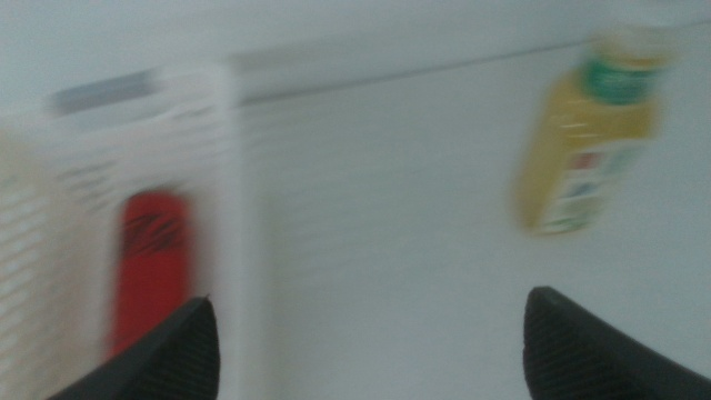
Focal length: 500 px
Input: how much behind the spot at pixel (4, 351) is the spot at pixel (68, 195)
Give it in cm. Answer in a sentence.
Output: Compared with the spot at pixel (4, 351), the spot at pixel (68, 195) is farther from the lens by 9.2cm.
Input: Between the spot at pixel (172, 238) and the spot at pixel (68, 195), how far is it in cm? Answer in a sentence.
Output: The spot at pixel (172, 238) lies at a distance from the spot at pixel (68, 195) of about 10.4cm.
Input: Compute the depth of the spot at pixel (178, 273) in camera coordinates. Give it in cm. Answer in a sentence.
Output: As far as I can tell, the spot at pixel (178, 273) is 36.8cm from the camera.
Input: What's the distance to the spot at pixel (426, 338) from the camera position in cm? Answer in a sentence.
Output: Along the camera's viewing axis, the spot at pixel (426, 338) is 37.6cm out.
